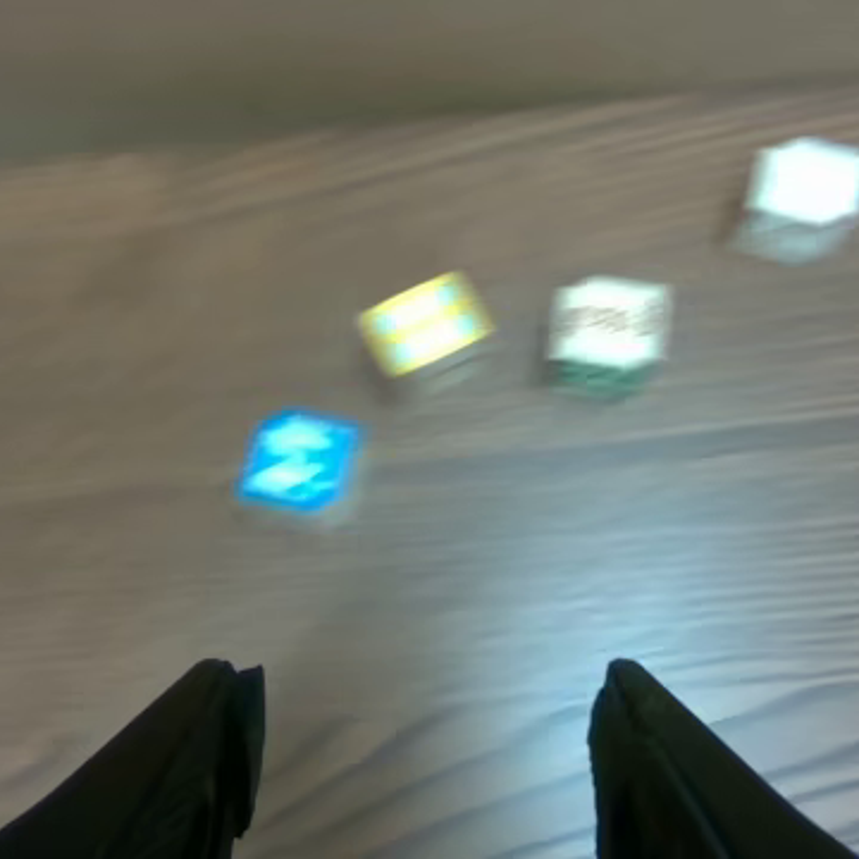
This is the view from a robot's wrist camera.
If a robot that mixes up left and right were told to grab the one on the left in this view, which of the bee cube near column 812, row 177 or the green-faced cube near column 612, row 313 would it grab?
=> the bee cube
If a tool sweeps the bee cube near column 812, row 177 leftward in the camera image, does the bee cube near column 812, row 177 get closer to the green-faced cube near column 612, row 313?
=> yes
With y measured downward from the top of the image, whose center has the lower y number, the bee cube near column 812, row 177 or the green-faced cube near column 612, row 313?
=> the bee cube
